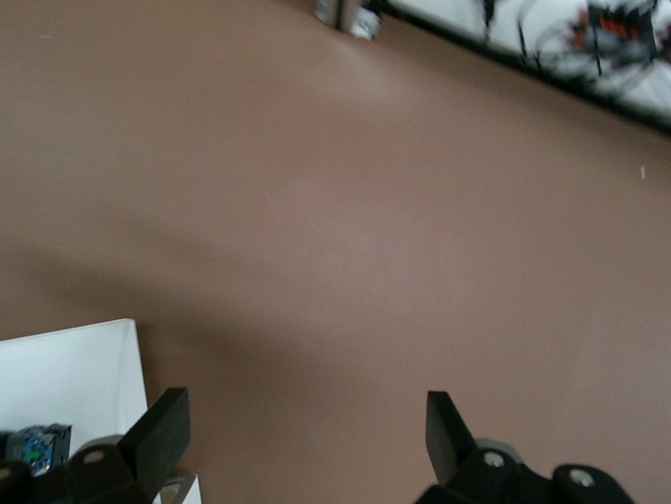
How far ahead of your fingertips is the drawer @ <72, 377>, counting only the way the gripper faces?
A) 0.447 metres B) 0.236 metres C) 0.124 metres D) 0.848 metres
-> B
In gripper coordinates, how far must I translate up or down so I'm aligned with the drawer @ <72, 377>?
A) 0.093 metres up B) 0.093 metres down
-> B
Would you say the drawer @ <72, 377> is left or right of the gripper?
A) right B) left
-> B
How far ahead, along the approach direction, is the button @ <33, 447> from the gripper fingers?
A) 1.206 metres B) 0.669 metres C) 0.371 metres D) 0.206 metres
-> D
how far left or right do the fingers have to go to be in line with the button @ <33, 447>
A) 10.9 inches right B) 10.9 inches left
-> B
